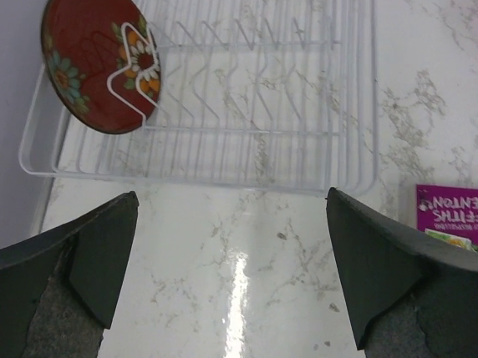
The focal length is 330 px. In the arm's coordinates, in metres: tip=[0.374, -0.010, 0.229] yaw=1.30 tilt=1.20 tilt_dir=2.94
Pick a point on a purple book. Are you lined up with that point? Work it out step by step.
Purple book: pixel (462, 214)
Spot straight below the gripper: (268, 237)
Gap right in the image ≈ 0.183 m
Gap up in the image ≈ 0.014 m
Image right, in the arm's axes = (cos(yaw), sin(yaw)) = (cos(1.30), sin(1.30)) = (0.267, 0.964)
Image up, in the arm's axes = (-sin(yaw), cos(yaw)) = (-0.964, 0.267)
Move = gap right * image right + gap up * image up = 0.183 * (0.267, 0.964) + 0.014 * (-0.964, 0.267) = (0.035, 0.180) m
Target = tip + move = (0.374, -0.010) + (0.035, 0.180) = (0.409, 0.170) m
Length of the move = sqrt(0.035^2 + 0.180^2) = 0.183 m
Lined up (within 0.02 m)? 0.183 >= 0.02, so no
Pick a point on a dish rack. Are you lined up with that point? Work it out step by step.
Dish rack: pixel (266, 41)
Spot straight below the gripper: (268, 237)
Gap right in the image ≈ 0.007 m
Gap up in the image ≈ 0.240 m
Image right, in the arm's axes = (cos(yaw), sin(yaw)) = (cos(1.30), sin(1.30)) = (0.267, 0.964)
Image up, in the arm's axes = (-sin(yaw), cos(yaw)) = (-0.964, 0.267)
Move = gap right * image right + gap up * image up = 0.007 * (0.267, 0.964) + 0.240 * (-0.964, 0.267) = (-0.229, 0.071) m
Target = tip + move = (0.374, -0.010) + (-0.229, 0.071) = (0.145, 0.061) m
Length of the move = sqrt((-0.229)^2 + 0.071^2) = 0.240 m
Lined up (within 0.02 m)? 0.240 >= 0.02, so no
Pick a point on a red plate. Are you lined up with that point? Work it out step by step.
Red plate: pixel (99, 45)
Spot straight below the gripper: (268, 237)
Gap right in the image ≈ -0.157 m
Gap up in the image ≈ 0.186 m
Image right, in the arm's axes = (cos(yaw), sin(yaw)) = (cos(1.30), sin(1.30)) = (0.267, 0.964)
Image up, in the arm's axes = (-sin(yaw), cos(yaw)) = (-0.964, 0.267)
Move = gap right * image right + gap up * image up = -0.157 * (0.267, 0.964) + 0.186 * (-0.964, 0.267) = (-0.221, -0.102) m
Target = tip + move = (0.374, -0.010) + (-0.221, -0.102) = (0.153, -0.112) m
Length of the move = sqrt((-0.221)^2 + (-0.102)^2) = 0.243 m
Lined up (within 0.02 m)? 0.243 >= 0.02, so no
